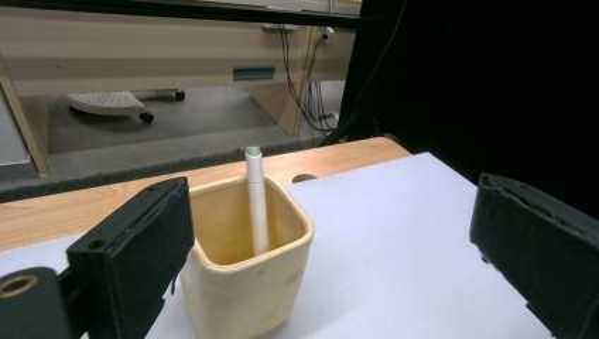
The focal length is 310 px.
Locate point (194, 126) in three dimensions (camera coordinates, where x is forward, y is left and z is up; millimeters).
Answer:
(1732, 597, 245)

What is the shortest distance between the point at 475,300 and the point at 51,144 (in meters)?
1.721

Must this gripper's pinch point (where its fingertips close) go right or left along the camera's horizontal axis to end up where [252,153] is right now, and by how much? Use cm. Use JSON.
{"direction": "left", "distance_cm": 4.6}

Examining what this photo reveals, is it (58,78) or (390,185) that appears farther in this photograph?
(58,78)

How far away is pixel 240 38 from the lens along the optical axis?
4.440 ft

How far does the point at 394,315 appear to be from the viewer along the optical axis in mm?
290

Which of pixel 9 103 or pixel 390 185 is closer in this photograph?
pixel 390 185

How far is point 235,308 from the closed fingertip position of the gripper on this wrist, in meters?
0.129

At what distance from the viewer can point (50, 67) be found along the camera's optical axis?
3.481 feet

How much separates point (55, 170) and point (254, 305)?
1448 mm

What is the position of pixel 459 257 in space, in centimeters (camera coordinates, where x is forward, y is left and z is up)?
(36.6, -19.2, -10.6)

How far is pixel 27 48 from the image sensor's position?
39.50 inches

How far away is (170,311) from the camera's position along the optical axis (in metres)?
0.258

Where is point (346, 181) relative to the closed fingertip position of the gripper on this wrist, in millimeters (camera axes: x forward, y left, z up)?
(344, -60, -10)

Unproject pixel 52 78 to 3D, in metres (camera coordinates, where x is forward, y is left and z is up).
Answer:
(1.085, 0.881, 0.326)

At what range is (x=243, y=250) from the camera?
279 mm

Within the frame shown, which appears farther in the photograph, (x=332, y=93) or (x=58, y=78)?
(x=332, y=93)

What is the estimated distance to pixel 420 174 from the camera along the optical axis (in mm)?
507

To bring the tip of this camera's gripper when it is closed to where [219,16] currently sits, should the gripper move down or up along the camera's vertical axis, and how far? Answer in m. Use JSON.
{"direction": "up", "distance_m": 0.485}

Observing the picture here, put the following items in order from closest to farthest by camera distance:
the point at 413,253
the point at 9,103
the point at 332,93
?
the point at 413,253 → the point at 9,103 → the point at 332,93

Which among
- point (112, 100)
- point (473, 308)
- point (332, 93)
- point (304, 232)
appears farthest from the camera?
point (332, 93)

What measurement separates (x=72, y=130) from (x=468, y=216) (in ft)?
5.753

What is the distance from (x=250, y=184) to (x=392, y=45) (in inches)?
51.47

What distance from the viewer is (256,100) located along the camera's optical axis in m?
2.123

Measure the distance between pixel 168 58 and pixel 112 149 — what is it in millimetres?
539

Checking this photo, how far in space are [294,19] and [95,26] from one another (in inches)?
27.51

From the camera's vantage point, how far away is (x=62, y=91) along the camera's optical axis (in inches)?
44.16
